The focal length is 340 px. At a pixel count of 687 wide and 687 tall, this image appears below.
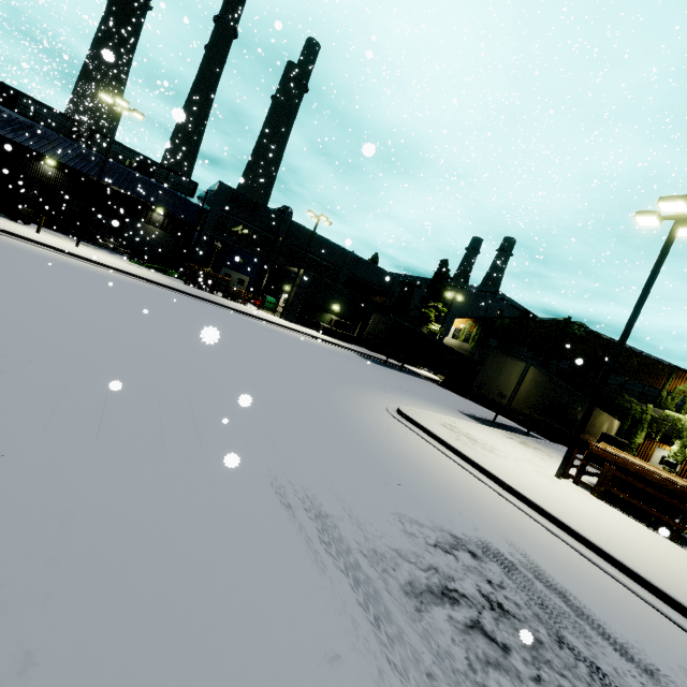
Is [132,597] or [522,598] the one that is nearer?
[132,597]

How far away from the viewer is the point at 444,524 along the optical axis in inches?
241

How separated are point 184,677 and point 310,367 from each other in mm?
13328

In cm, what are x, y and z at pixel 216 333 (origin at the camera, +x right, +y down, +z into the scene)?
(-85, -7, 229)

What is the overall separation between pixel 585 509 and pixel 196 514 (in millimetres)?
10627

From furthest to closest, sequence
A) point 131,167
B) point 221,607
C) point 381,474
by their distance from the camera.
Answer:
point 131,167 → point 381,474 → point 221,607

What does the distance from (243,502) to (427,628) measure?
2.56m

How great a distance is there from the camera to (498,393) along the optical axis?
1895 cm

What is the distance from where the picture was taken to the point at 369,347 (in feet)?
120

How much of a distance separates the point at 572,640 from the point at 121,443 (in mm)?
6485

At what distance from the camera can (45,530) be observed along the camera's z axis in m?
3.06

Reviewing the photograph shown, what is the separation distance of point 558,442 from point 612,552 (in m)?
22.7

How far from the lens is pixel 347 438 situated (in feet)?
27.8

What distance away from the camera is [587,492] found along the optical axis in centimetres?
1195

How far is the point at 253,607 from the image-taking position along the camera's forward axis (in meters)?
3.13

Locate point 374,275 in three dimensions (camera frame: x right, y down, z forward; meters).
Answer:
(3.99, -8.88, 44.75)

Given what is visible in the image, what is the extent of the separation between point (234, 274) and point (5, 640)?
36.6m

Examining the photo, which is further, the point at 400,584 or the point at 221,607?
the point at 400,584

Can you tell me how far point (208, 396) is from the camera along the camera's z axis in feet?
24.9

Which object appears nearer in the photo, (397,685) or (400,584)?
(397,685)

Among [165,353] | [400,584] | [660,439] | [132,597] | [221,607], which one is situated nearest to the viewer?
[132,597]

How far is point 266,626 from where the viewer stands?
3002mm

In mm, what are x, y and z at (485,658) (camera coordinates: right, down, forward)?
(1497, 3316, 3615)
